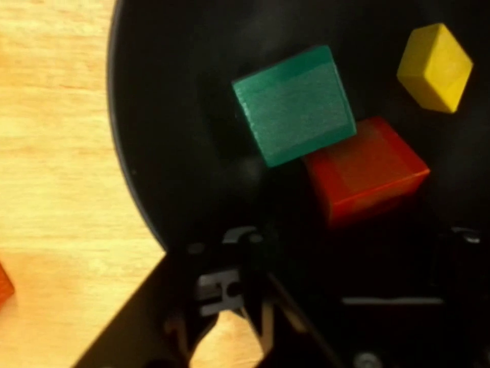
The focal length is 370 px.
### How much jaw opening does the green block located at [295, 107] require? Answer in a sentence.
Edge to edge, the green block located at [295, 107] spans 3.6cm.

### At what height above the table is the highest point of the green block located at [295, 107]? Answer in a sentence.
Measured up from the table, the highest point of the green block located at [295, 107] is at 4.8cm.

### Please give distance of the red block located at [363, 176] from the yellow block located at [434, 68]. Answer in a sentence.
Taking depth into account, the red block located at [363, 176] and the yellow block located at [434, 68] are 5.1cm apart.

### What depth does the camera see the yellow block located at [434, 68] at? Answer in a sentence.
The yellow block located at [434, 68] has a depth from the camera of 14.7cm.

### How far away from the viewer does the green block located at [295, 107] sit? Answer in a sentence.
The estimated depth of the green block located at [295, 107] from the camera is 13.3cm.

